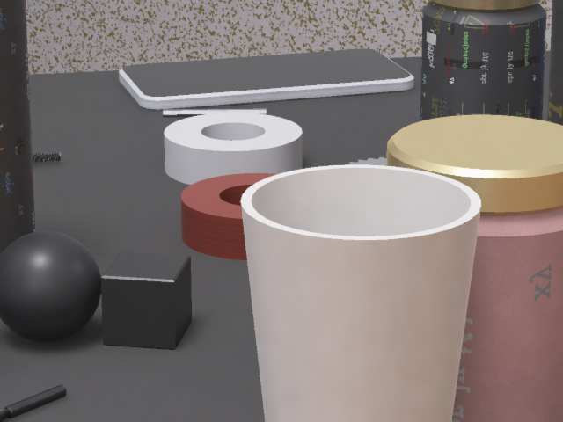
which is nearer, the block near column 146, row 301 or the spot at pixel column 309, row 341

The spot at pixel column 309, row 341, it seems.

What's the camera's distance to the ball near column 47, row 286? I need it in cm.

Around 73.1 cm.

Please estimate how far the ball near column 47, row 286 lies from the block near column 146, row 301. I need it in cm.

Straight line: 3.8 cm.

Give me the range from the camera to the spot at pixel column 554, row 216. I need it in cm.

About 60.7 cm.

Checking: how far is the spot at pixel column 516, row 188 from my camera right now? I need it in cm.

Estimated at 59.8 cm.

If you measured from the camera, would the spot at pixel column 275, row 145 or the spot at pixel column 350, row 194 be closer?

That would be the spot at pixel column 350, row 194.

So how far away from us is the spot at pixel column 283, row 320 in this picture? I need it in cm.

It's about 56.0 cm away.

